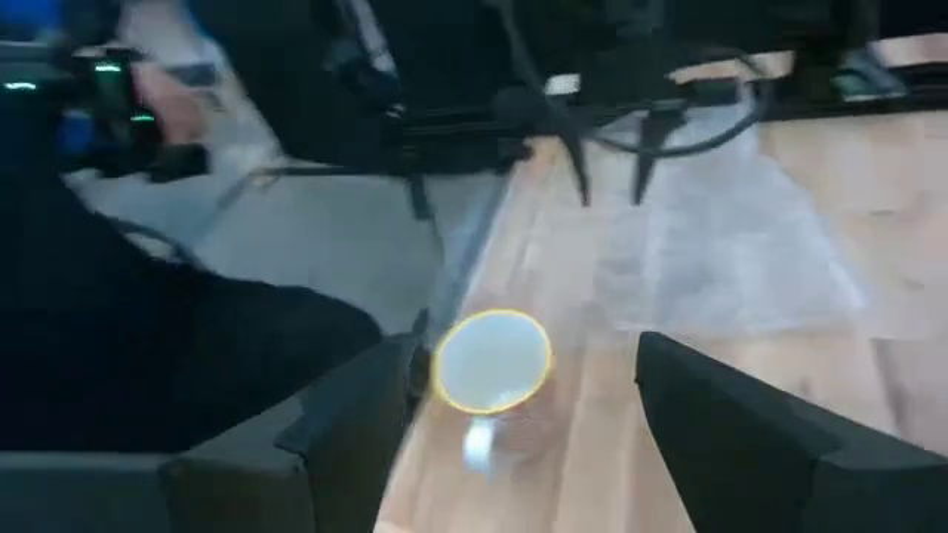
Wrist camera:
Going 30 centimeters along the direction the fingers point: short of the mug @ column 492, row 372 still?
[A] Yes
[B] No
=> B
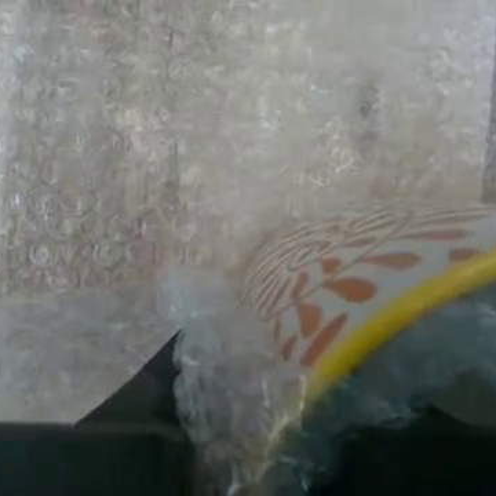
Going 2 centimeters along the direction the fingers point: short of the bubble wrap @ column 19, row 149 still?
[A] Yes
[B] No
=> A
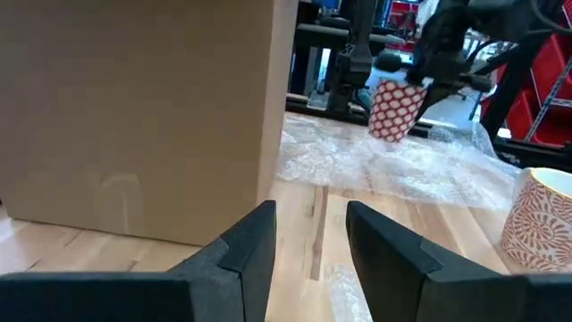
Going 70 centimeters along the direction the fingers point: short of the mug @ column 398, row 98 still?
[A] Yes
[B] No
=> B
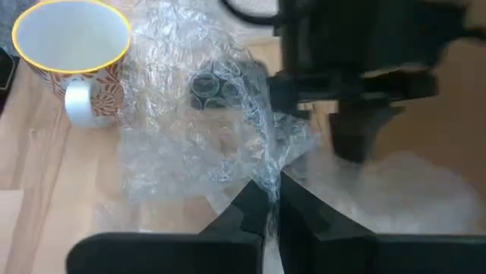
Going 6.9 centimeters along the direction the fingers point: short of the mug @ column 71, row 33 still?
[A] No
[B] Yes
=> B
